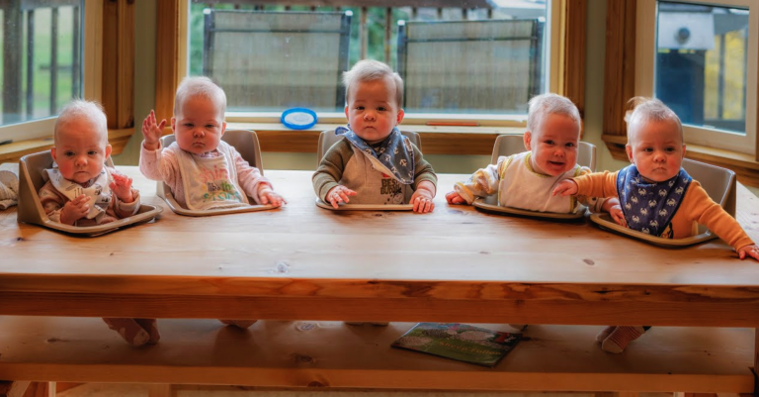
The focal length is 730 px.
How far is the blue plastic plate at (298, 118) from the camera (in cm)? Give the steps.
Edge pixels: (280, 118), (317, 118)
Physical span ≈ 14.4 cm
Apparent span = 317 - 280 = 37 px
Depth = focal length × physical span / apparent span = 730 × 14.4 / 37 = 284.1 cm
